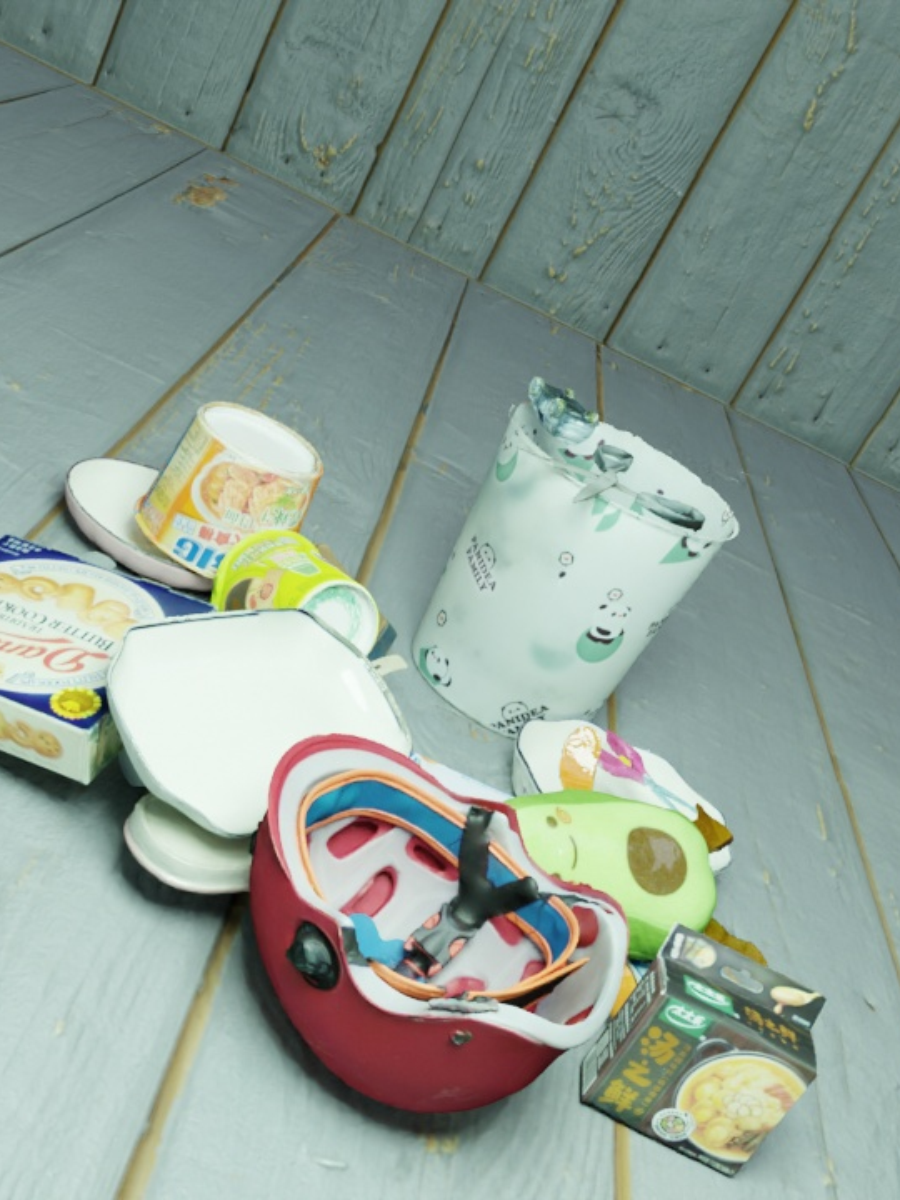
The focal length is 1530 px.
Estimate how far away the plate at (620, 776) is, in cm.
130.9
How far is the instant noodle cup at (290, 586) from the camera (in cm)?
125.1
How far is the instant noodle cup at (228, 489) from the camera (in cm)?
134.4
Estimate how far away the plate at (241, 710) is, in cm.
103.3
